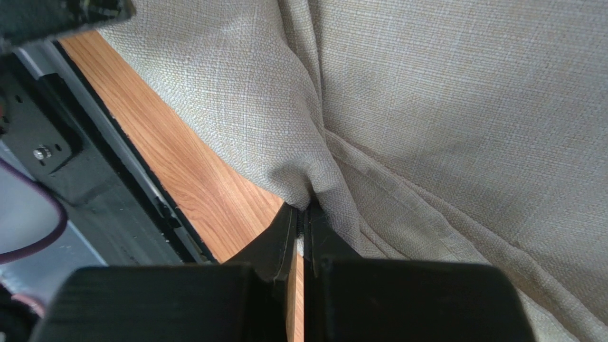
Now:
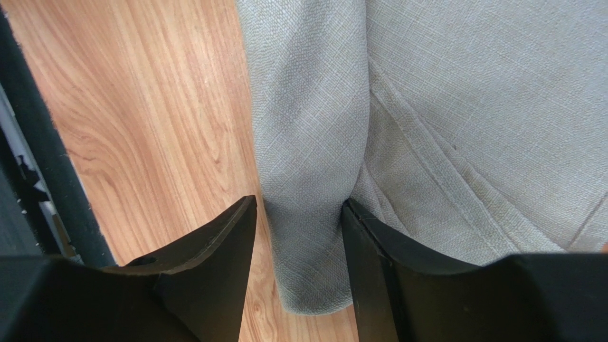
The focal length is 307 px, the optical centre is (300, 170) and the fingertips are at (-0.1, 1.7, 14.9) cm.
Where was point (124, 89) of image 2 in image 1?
[196, 160]
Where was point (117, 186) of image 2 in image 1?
[214, 228]
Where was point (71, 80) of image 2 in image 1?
[162, 156]
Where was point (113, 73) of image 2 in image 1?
[186, 150]
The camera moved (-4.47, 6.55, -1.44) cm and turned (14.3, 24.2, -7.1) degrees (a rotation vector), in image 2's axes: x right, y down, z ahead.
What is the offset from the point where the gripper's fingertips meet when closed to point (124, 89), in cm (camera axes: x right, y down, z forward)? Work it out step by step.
Match in image 1: (196, 160)
Lens distortion: small
Corrected for the turn = (196, 160) rotated by (-14.3, -24.2, 7.1) degrees = (7, 220)
Shift in y = 220 - 89 = 131 px
Pixels from centre = 220 - 170 = 50 px
Depth = (focal length * move down - pixels from centre * move ahead) / shift = (307 * 6.55 - 50 * (-1.44)) / 131 = (2010.85 - (-72)) / 131 = 2082.85 / 131 = 15.9 cm
Right of the camera = (x - centre x) * depth / focal length = (124 - 300) * 15.9 / 307 = -9.1 cm
Down from the camera = (y - centre y) * depth / focal length = (89 - 170) * 15.9 / 307 = -4.2 cm
From the fingertips = (right, down, depth) - fingertips = (-9.1, -4.2, 15.9) - (-0.1, 1.7, 14.9) = (-9.0, -5.9, 1.0) cm
Is that point where the fingertips would close? no
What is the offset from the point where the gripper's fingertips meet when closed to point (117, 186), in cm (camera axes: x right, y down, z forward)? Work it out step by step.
Match in image 1: (214, 228)
Lens distortion: small
Corrected for the turn = (214, 228) rotated by (-14.3, -24.2, 7.1) degrees = (9, 318)
Shift in y = 318 - 186 = 132 px
Pixels from centre = 318 - 170 = 148 px
Depth = (focal length * move down - pixels from centre * move ahead) / shift = (307 * 6.55 - 148 * (-1.44)) / 132 = (2010.85 - (-213.12)) / 132 = 2223.97 / 132 = 16.8 cm
Right of the camera = (x - centre x) * depth / focal length = (117 - 300) * 16.8 / 307 = -10.0 cm
Down from the camera = (y - centre y) * depth / focal length = (186 - 170) * 16.8 / 307 = 0.9 cm
From the fingertips = (right, down, depth) - fingertips = (-10.0, 0.9, 16.8) - (-0.1, 1.7, 14.9) = (-9.9, -0.8, 1.9) cm
Is that point where the fingertips would close? no
